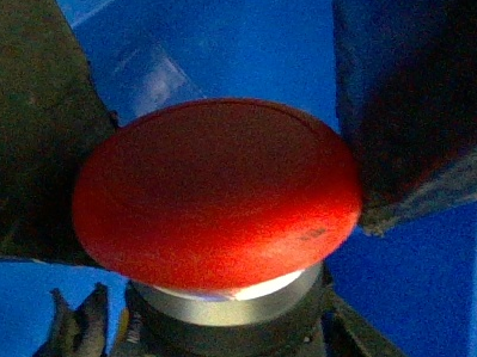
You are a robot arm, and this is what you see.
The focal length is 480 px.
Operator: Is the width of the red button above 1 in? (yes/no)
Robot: Yes.
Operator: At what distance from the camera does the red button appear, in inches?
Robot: Around 2.5 in.
